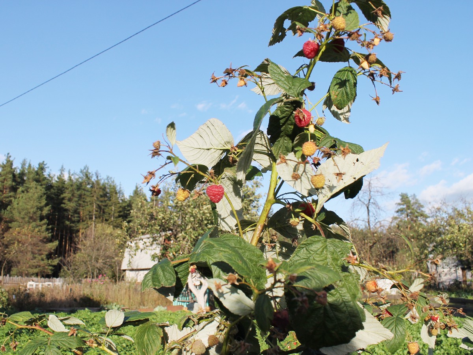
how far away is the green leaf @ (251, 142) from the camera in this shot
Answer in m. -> about 0.605 meters
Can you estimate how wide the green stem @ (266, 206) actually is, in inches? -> about 0.3 inches
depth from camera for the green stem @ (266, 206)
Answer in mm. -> about 670 millimeters
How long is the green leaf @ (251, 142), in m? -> about 0.093 meters
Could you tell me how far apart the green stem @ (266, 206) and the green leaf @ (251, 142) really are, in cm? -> about 9.8 centimeters
